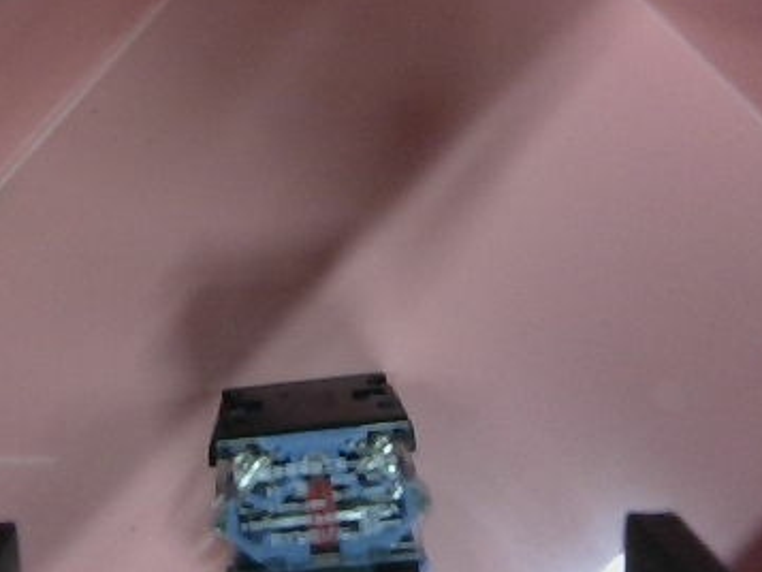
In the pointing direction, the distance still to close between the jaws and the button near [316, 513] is 5 millimeters.
